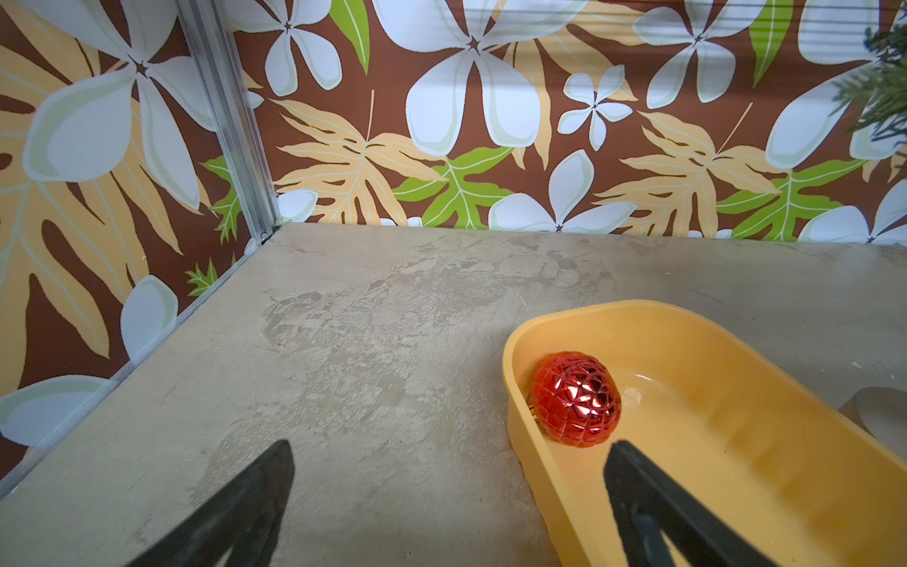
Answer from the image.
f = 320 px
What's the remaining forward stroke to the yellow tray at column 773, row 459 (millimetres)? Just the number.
65

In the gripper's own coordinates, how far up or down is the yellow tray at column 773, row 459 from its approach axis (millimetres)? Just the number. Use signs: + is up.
-92

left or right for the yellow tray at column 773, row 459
right

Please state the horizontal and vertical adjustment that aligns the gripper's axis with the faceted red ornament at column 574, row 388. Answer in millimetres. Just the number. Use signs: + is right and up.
(75, -55)

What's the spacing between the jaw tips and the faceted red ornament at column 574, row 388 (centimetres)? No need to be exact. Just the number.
13

